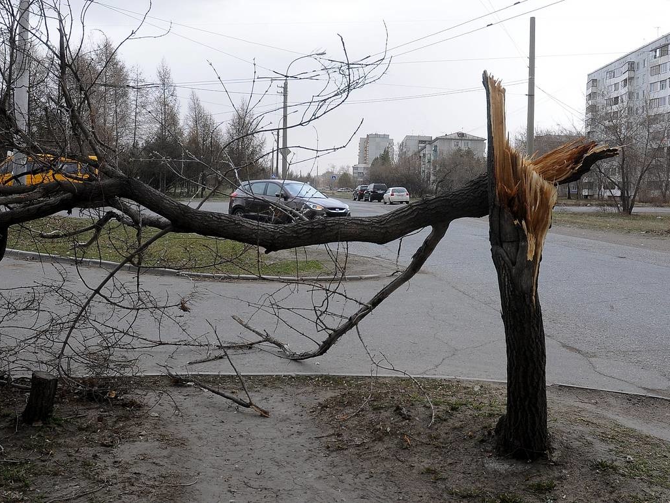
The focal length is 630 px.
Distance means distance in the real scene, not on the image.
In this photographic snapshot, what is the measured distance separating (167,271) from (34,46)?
20.6 feet

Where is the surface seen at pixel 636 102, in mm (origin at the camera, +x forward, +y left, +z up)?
(44046, -21477, 10589)

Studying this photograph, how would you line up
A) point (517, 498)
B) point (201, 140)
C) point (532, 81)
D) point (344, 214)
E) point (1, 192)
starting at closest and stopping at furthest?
1. point (517, 498)
2. point (1, 192)
3. point (201, 140)
4. point (344, 214)
5. point (532, 81)

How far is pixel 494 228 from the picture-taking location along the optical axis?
3.55 meters

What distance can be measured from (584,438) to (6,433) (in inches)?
143

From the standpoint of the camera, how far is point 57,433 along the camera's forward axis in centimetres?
415

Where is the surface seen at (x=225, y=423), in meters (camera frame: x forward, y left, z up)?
(4.47, 0.77, -1.22)

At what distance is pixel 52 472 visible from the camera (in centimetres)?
360

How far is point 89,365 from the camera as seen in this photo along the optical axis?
16.4 feet

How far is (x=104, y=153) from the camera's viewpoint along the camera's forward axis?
443cm

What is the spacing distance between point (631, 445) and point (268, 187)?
404 cm

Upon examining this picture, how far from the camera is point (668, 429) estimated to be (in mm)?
4374

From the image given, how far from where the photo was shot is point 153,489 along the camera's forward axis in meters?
3.46

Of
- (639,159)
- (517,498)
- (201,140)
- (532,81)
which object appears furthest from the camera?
(639,159)

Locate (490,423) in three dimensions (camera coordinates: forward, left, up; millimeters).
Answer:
(3984, -995, -1097)

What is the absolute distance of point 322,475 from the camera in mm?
3646

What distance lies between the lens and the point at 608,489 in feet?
10.4

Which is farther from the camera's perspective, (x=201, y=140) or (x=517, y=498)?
(x=201, y=140)

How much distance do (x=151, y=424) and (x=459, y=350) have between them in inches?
135

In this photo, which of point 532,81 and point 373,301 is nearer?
point 373,301

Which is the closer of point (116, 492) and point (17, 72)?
point (116, 492)

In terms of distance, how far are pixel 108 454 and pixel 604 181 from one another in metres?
40.1

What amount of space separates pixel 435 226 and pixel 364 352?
9.06 feet
